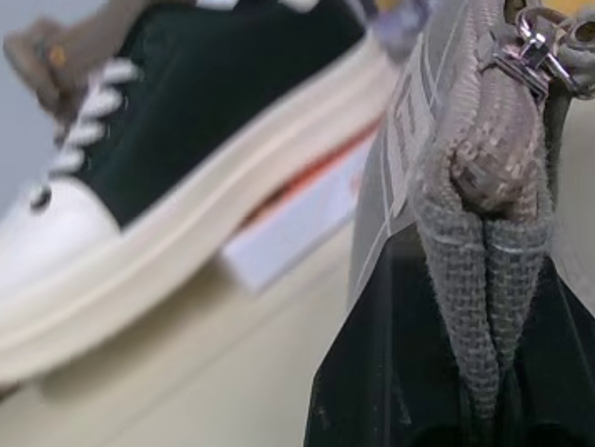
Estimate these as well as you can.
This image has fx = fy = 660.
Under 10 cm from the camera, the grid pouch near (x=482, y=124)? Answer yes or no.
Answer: yes
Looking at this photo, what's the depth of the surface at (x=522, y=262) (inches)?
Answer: 2.4 in
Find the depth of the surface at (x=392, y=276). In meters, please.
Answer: 0.074 m
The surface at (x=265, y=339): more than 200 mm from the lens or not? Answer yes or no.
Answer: yes
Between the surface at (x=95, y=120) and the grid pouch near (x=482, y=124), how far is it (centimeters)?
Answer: 27.4 cm
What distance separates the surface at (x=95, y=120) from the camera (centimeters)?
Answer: 31.3 cm
